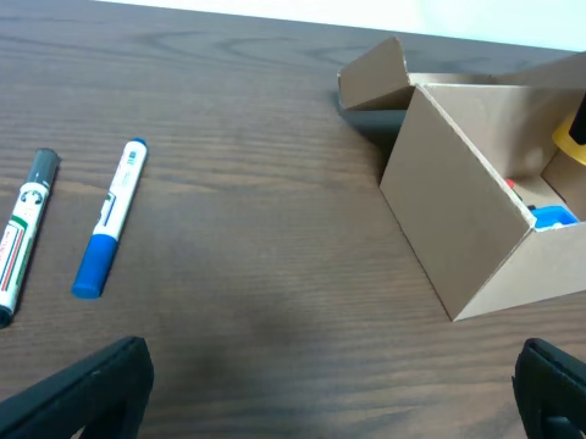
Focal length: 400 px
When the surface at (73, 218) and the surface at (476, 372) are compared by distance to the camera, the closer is the surface at (476, 372).
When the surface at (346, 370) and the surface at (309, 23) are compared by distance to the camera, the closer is the surface at (346, 370).
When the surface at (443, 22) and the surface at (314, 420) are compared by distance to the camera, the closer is the surface at (314, 420).
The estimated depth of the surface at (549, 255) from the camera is 21.5 cm.
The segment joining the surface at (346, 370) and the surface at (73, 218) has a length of 20.5 cm.
